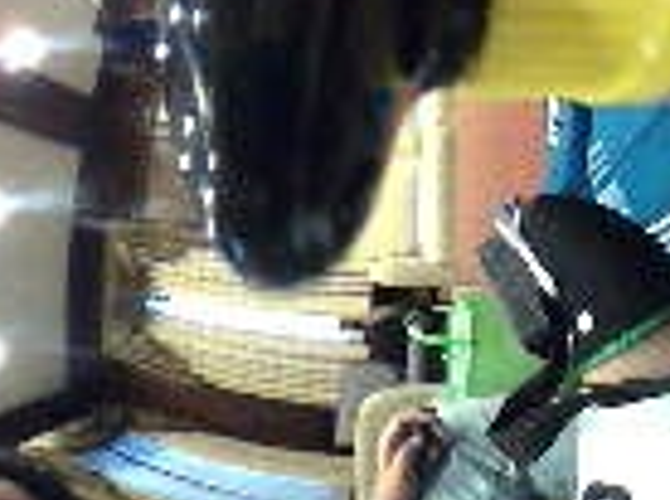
Tell me how far it is between the surface at 109,303 and the surface at 123,288.
0.27 metres

How far is the surface at 264,361 from me, looking through this camera?
3.72 metres

the camera and the surface at 186,410 less than 2 metres apart? True or false?
false

the depth at the surface at 123,288?
3.85 metres

